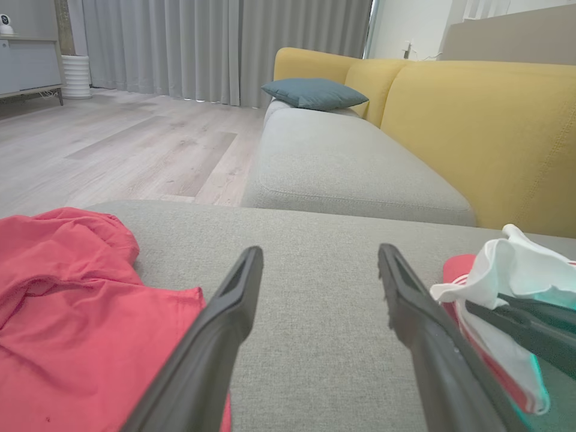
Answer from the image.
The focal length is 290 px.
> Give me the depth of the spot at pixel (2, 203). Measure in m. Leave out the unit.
1.12
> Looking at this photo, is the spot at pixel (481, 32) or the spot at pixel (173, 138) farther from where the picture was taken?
spot at pixel (173, 138)
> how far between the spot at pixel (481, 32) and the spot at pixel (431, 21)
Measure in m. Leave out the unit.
0.59
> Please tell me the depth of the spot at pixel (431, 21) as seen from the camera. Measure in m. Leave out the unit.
1.73
